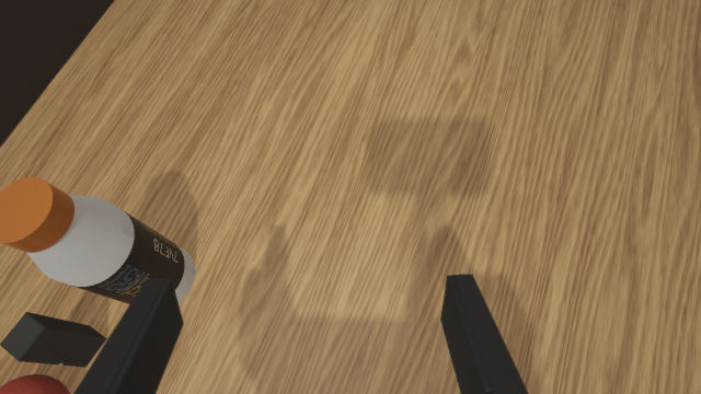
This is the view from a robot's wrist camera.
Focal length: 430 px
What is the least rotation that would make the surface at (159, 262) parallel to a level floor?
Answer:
90 degrees
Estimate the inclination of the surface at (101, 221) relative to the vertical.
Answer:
21 degrees
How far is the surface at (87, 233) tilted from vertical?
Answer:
21 degrees
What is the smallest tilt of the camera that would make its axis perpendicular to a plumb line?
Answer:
64 degrees
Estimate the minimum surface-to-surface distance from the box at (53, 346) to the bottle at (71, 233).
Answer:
2.7 centimeters
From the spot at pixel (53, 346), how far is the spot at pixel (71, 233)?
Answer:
8.9 centimeters
